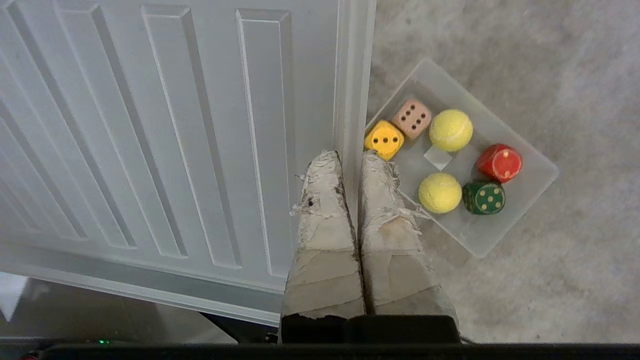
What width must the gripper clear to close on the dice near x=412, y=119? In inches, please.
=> 1.9
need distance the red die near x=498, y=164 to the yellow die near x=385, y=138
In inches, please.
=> 6.9
